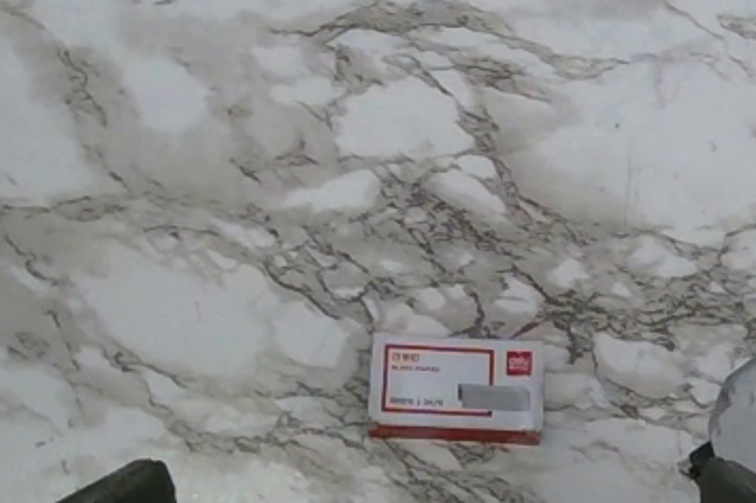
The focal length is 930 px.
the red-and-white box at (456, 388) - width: 3.9 centimetres.
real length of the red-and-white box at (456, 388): 6.6 centimetres.
